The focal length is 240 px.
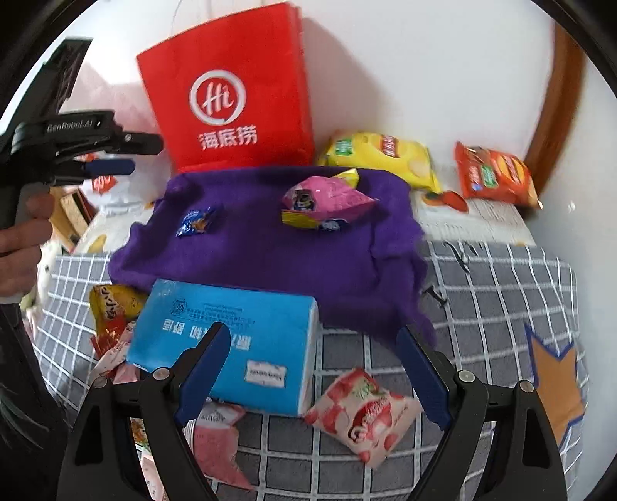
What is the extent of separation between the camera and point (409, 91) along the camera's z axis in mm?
295

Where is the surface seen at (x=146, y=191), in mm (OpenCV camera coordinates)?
(-304, -129, 343)

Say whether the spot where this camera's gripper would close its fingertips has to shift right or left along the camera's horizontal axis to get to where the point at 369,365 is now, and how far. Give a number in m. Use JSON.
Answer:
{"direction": "right", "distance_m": 0.048}

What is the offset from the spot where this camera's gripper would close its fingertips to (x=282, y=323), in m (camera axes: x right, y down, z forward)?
(-0.022, 0.005, 0.029)

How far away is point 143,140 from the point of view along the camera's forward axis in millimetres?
131

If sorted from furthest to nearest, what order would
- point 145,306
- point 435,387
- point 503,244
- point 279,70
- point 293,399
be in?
point 503,244, point 279,70, point 145,306, point 293,399, point 435,387

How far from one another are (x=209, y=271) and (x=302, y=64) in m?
0.308

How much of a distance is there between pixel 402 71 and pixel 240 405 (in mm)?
465

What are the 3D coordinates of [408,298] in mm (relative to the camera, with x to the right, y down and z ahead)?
(80, 31, 189)

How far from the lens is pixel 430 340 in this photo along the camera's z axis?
7.41 inches

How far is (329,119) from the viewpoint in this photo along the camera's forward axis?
359 mm

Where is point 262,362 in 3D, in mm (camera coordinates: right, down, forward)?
(-32, 65, 142)

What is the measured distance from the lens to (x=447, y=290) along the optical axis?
22.0 cm

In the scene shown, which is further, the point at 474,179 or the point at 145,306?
the point at 474,179

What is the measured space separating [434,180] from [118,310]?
1.482 ft

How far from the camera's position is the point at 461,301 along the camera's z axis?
211 millimetres

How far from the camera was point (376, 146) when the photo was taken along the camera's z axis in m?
0.330

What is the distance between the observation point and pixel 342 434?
14.4 centimetres

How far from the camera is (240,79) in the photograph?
8.73 inches

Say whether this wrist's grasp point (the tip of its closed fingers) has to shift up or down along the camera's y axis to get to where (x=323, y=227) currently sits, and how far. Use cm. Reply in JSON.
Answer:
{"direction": "up", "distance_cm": 7.5}

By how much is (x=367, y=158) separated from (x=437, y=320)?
9.44 inches

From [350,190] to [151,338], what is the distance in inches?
9.15

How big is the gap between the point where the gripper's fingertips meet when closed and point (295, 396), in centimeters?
4.8

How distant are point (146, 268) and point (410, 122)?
1.528 feet

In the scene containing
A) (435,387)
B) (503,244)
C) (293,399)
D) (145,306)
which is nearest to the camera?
(435,387)

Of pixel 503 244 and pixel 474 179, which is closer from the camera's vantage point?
pixel 503 244

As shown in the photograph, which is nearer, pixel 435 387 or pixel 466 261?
pixel 435 387
